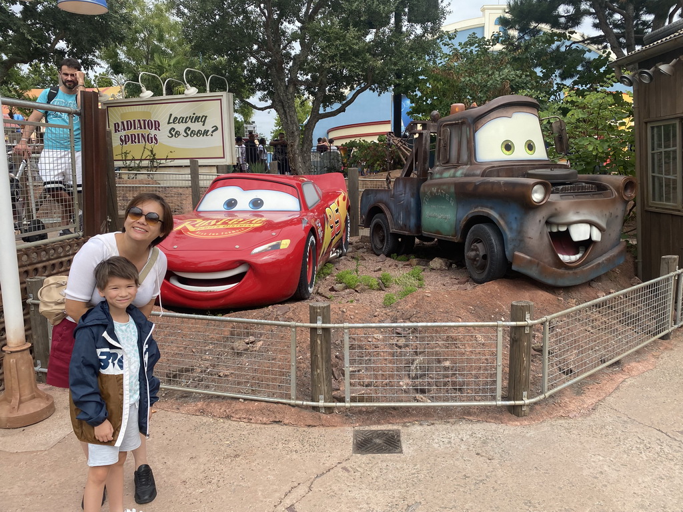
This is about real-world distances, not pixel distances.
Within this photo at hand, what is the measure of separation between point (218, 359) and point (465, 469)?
231cm

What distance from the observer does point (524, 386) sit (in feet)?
12.8

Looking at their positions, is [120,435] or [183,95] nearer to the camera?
[120,435]

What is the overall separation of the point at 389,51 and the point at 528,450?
15081mm

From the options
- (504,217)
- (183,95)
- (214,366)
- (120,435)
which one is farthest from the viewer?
(183,95)

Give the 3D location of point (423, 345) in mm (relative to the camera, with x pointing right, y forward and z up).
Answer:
(715, 4910, -773)

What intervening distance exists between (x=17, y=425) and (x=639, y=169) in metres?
7.58

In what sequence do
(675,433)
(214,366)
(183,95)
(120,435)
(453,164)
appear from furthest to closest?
(183,95), (453,164), (214,366), (675,433), (120,435)

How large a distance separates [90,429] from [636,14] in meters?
19.2

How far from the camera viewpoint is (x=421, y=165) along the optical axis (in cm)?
803

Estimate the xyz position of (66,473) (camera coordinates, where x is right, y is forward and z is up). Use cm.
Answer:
(-161, 331, -127)

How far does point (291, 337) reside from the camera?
3812 mm

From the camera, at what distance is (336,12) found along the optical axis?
54.8 feet

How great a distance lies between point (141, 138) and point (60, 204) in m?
8.97

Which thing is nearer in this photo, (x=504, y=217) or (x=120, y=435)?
(x=120, y=435)

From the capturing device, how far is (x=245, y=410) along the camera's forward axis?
407 centimetres

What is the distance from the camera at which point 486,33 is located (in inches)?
1940

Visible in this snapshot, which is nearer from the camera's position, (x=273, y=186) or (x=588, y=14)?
(x=273, y=186)

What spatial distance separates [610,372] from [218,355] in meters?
3.37

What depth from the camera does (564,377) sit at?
14.0 feet

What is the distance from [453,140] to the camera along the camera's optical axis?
7.34 m

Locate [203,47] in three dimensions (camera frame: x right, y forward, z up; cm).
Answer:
(-413, 1688, 624)

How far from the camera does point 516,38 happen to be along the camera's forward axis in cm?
1706
